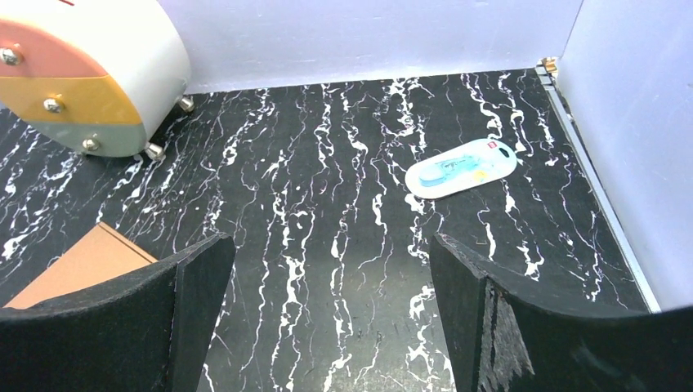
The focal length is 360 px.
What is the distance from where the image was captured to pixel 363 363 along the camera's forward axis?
0.378m

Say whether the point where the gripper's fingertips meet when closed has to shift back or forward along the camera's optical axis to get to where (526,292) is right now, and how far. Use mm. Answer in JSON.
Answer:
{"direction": "back", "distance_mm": 67}

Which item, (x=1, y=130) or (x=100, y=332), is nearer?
(x=100, y=332)

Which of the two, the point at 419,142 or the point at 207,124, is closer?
the point at 419,142

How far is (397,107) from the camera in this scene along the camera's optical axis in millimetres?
617

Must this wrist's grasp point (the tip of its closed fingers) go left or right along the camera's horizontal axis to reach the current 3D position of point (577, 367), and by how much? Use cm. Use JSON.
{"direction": "right", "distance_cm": 4.6}

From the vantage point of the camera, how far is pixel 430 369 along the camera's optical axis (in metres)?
0.367

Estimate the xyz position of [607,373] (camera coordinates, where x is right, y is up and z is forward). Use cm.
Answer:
(4.0, -2.7, 5.4)

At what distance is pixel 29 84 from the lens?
484mm

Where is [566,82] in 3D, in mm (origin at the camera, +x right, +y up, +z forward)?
(380, 204, 607)

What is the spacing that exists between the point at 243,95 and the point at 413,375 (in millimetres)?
573

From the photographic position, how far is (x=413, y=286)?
1.387ft

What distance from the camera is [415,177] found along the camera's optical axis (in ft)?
1.690

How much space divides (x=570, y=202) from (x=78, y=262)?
62.8 centimetres

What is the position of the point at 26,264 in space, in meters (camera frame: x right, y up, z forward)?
(-0.463, -0.093, 0.506)

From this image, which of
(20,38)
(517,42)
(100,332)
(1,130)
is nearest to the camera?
(100,332)

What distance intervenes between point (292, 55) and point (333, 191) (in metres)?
0.304

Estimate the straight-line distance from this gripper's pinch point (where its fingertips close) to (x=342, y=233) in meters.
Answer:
0.329

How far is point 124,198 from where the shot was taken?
1.848ft

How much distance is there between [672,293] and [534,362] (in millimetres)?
447

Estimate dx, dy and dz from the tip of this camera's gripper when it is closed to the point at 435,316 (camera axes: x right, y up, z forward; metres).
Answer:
(0.107, -0.114, 0.250)

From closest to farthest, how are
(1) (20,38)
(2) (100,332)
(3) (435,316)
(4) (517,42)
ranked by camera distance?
1. (2) (100,332)
2. (3) (435,316)
3. (1) (20,38)
4. (4) (517,42)

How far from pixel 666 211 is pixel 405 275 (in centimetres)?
30.3

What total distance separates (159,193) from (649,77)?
0.689 meters

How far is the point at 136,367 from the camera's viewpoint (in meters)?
0.081

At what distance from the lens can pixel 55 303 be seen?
2.96 inches
